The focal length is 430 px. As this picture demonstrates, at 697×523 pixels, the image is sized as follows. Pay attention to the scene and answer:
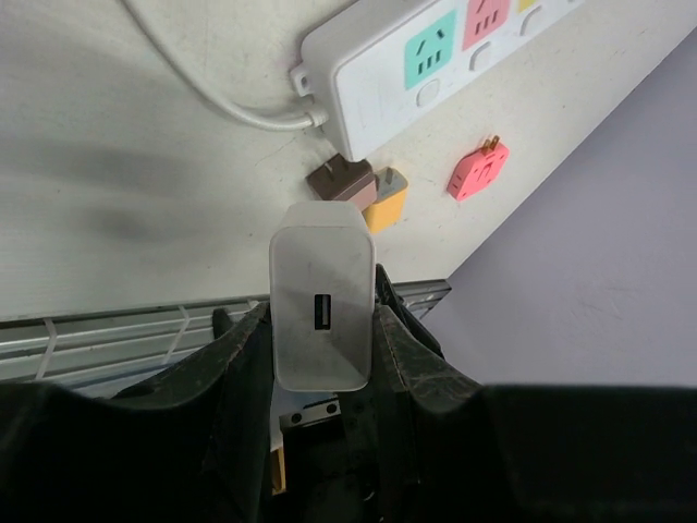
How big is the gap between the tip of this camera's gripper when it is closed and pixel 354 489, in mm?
108

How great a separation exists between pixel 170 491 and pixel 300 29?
0.21m

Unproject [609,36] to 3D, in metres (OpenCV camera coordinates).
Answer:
(0.271, -0.230, 0.425)

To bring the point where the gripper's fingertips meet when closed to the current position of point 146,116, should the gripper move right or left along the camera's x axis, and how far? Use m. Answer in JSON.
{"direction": "left", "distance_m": 0.082}

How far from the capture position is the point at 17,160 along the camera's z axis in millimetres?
172

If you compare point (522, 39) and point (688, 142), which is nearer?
point (522, 39)

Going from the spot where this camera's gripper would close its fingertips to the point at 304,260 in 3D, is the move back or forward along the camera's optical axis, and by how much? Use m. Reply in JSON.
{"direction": "back", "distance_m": 0.022}

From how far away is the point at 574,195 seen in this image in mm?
699

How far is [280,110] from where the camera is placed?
238 mm

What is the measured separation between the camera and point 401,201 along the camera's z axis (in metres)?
0.35

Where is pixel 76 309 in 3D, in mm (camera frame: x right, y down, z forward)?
(-160, 27, 258)

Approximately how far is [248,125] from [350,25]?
0.239 ft

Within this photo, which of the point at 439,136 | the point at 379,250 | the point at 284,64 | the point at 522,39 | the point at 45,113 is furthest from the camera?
the point at 379,250

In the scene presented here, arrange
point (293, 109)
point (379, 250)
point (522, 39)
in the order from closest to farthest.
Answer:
1. point (293, 109)
2. point (522, 39)
3. point (379, 250)

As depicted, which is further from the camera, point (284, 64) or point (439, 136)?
point (439, 136)

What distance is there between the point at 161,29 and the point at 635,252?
0.73 metres

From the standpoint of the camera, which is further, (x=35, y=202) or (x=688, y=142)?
(x=688, y=142)

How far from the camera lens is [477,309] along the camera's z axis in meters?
0.80

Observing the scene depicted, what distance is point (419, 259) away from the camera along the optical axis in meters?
0.60

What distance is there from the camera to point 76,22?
14.9cm

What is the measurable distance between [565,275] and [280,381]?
70.1cm

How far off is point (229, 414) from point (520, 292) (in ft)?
2.48

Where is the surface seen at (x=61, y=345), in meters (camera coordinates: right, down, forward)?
(-0.183, 0.053, 0.278)

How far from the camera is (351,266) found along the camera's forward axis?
129mm

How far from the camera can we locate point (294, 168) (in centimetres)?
28.3

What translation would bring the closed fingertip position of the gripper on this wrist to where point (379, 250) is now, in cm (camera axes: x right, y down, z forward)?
(4.9, -3.4, 33.1)

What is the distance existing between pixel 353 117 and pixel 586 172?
60.6 centimetres
